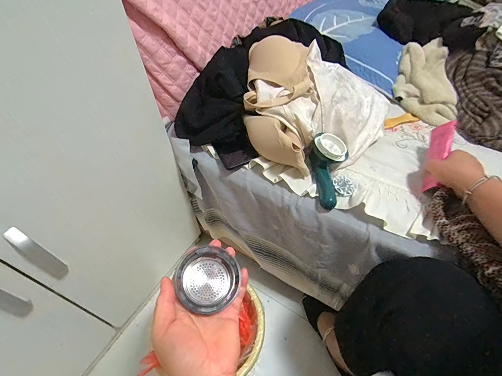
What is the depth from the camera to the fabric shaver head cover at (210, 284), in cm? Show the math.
Edges: (206, 245), (206, 316)
Physical size parallel to the image plane ≈ 8.4 cm
Apparent size = 316 - 245 = 71 px
Focal length ≈ 270 px
Depth = focal length × physical size / apparent size = 270 × 8.4 / 71 = 31.9 cm
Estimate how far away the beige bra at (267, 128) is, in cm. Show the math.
Edges: (283, 36), (275, 163)
Physical size parallel to the image plane ≈ 26.5 cm
Apparent size = √((283 - 275)² + (163 - 36)²) = 127 px
Depth = focal length × physical size / apparent size = 270 × 26.5 / 127 = 56.3 cm
